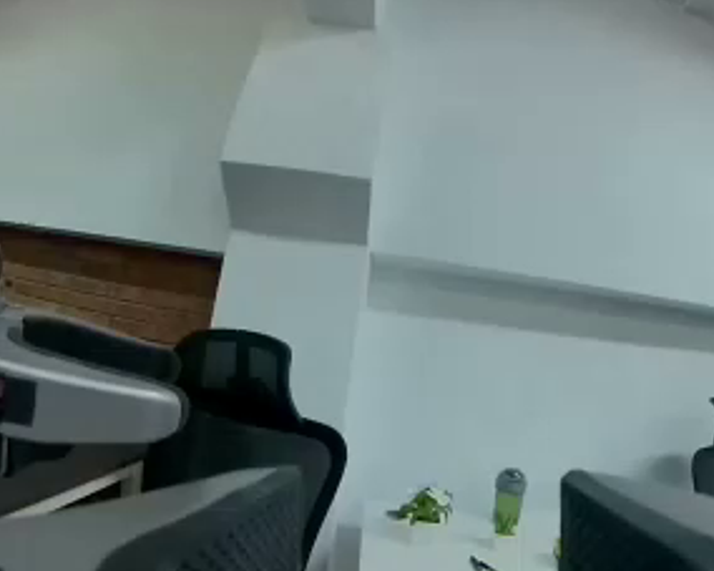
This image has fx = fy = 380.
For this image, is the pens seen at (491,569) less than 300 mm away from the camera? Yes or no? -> No
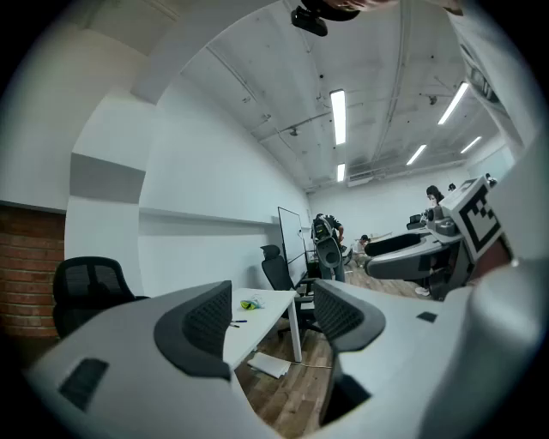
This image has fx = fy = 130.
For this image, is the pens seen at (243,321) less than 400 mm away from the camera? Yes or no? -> No
